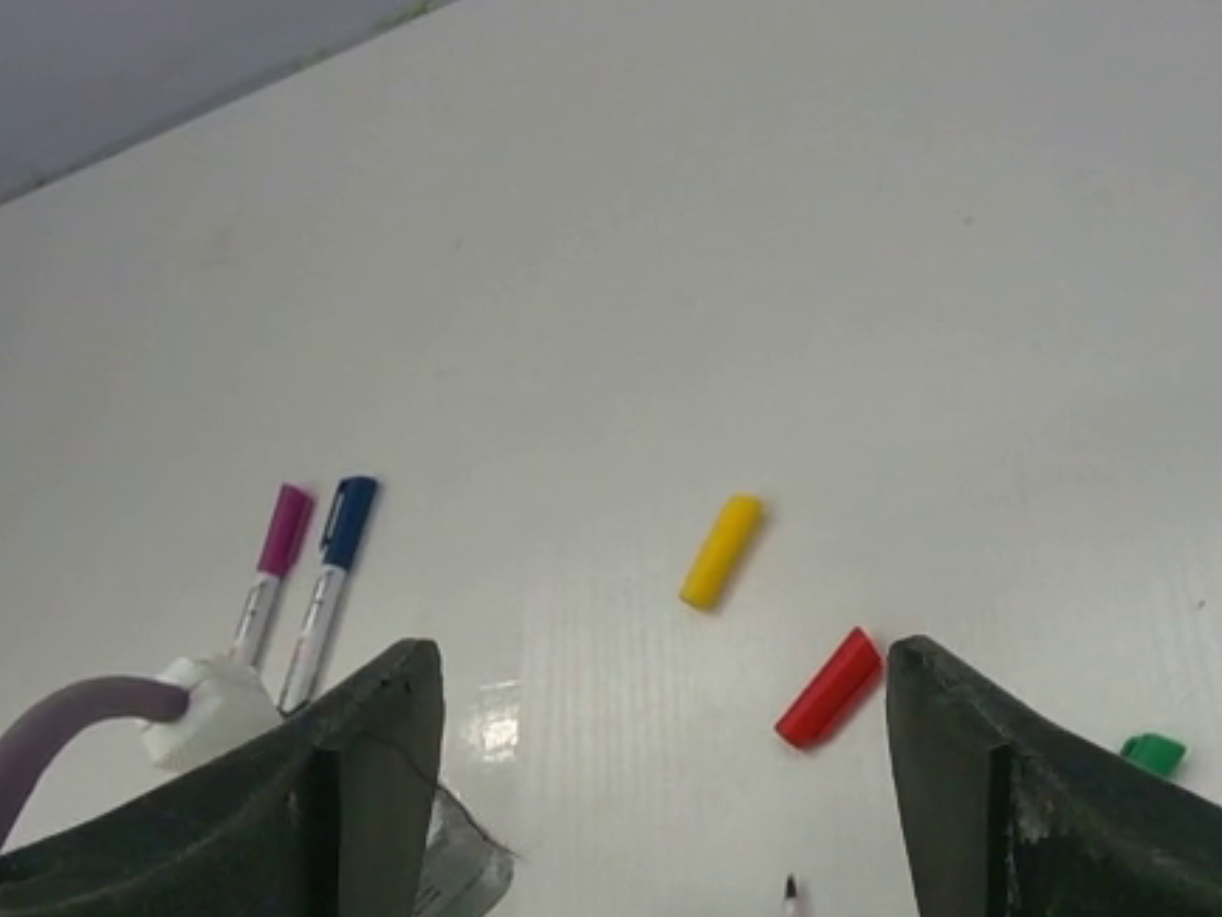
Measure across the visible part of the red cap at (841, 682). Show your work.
Physical span ≈ 4.0 cm
Edge pixels: (791, 744), (873, 644)
Apparent span = √((873 − 791)² + (744 − 644)²) = 129 px
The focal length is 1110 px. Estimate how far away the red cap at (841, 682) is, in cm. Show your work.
Depth = focal length × physical span / apparent span = 1110 × 4.0 / 129 = 34.4 cm
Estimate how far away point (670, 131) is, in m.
0.485
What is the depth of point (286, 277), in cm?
56.0
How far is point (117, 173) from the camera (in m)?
0.678
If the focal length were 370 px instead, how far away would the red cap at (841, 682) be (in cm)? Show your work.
Depth = focal length × physical span / apparent span = 370 × 4.0 / 129 = 11.5 cm
